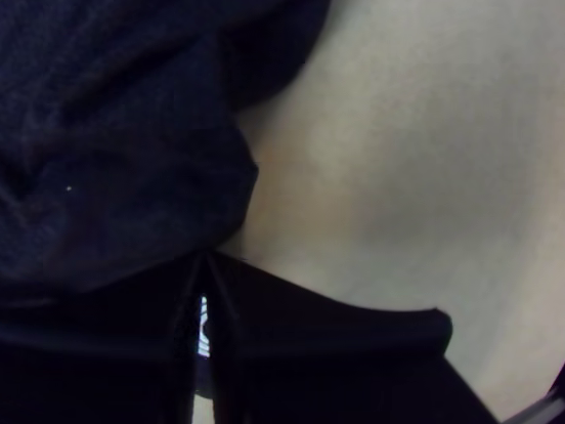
I want to know how far pixel (331, 140) is from the camera. Measure in centimeters. Round it. Number only. 12
Looking at this photo, is pixel (312, 355) farther from the camera than pixel (115, 62)? No
Find the distance between pixel (363, 92) and the camera. Measure in centimeters. Round it. Number only. 11
Find the real distance, not the image one, between pixel (312, 355) and pixel (357, 268). Measure in centimeters. Round it. Number only. 9
What's the distance from my viewpoint to pixel (494, 261)? Measure in centimeters. Round it. Number only. 13
From the camera, how far is pixel (302, 176)? Measure in centimeters. Round it. Number only. 12
Range to pixel (357, 268)? Measure in centimeters. Round it. Number only. 13
